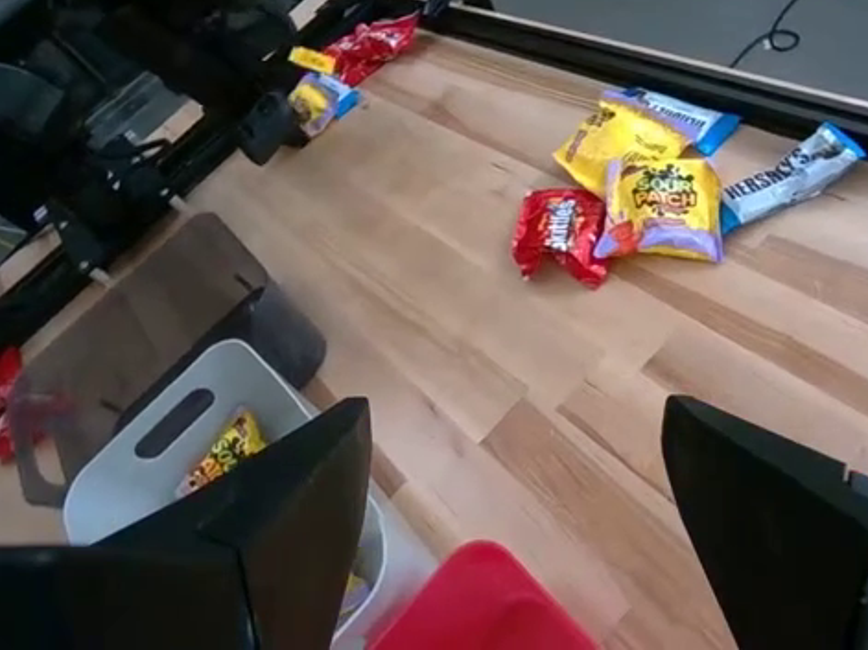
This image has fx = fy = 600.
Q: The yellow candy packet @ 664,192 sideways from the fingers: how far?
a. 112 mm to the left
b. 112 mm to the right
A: b.
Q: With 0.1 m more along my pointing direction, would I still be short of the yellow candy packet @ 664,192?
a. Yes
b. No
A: a.
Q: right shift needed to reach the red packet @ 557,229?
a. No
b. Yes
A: b.
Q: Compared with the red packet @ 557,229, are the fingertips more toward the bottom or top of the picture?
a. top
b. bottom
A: b.
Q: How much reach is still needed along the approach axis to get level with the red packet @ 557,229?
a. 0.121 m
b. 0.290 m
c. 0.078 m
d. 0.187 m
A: b.
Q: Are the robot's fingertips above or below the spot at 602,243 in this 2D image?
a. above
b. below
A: b.
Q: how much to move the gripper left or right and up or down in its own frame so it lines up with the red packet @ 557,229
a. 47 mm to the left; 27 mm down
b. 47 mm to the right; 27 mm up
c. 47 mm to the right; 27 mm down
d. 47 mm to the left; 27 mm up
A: c.
